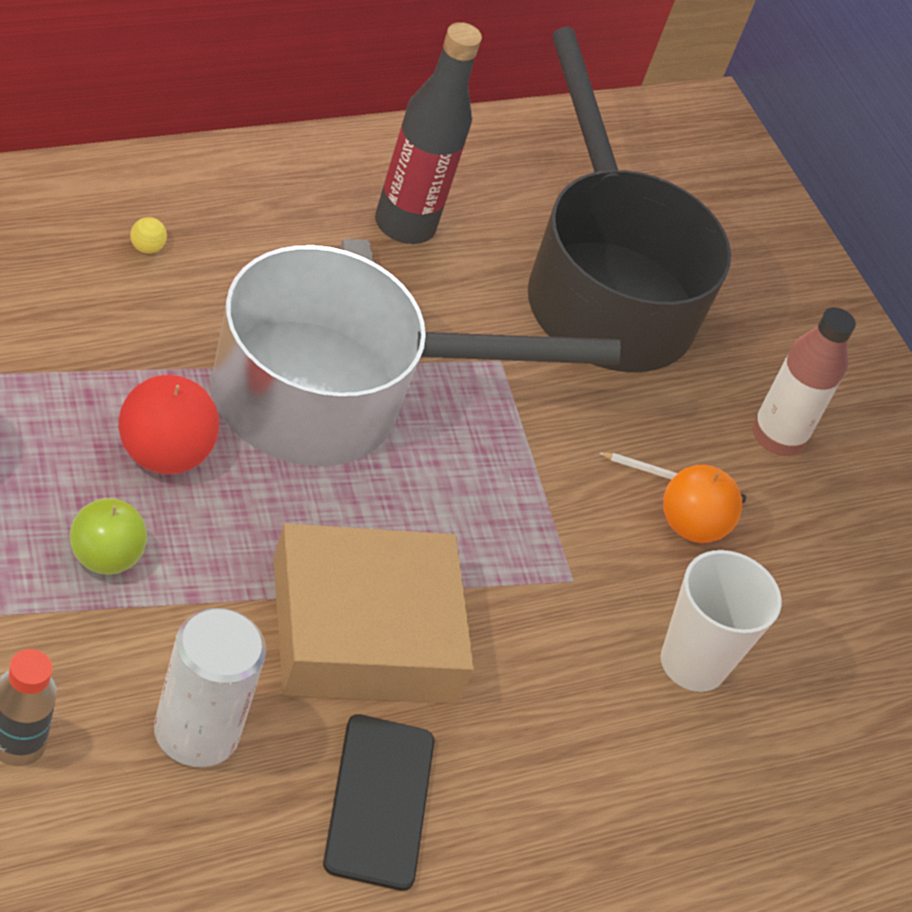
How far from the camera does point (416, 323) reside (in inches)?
79.65

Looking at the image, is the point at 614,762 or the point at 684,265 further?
the point at 684,265

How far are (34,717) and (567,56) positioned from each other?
89.0 cm

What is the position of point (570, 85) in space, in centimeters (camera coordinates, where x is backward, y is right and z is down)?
(-224.7, 10.9, -35.2)

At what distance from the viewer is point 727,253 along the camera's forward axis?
2.167 metres

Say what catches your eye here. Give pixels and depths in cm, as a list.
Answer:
- bottle (804, 385): 208.2 cm
- box (371, 615): 186.1 cm

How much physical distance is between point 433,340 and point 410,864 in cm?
46.4

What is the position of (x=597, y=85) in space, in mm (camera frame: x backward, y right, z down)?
(-2665, 160, -417)

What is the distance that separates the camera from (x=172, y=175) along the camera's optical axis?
2.193 m

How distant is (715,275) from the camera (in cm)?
219.0

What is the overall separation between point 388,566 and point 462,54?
0.470 m

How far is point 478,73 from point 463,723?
935 mm

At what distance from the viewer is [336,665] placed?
1827 mm

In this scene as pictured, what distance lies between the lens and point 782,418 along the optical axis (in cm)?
211.8

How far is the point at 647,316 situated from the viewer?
6.926 feet

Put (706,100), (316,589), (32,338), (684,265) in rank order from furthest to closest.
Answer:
(706,100), (684,265), (32,338), (316,589)

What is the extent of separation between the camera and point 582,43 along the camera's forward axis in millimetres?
2598

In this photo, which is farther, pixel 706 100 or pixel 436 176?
pixel 706 100
